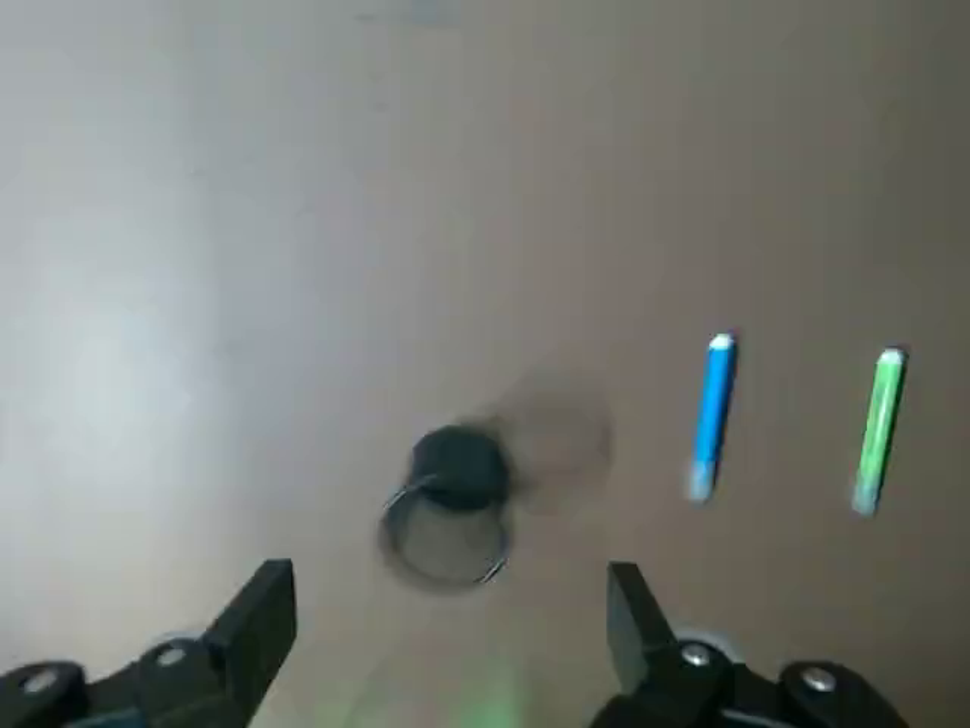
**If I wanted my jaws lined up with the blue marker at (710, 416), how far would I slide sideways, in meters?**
right: 0.173 m

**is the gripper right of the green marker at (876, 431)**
no

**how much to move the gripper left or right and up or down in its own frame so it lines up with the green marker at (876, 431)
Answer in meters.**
right: 0.297 m and down: 0.026 m

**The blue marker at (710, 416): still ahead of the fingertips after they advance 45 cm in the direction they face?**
no

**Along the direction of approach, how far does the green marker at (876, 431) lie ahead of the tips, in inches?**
10.9 in

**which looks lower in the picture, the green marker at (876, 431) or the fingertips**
the fingertips

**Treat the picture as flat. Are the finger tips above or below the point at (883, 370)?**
below

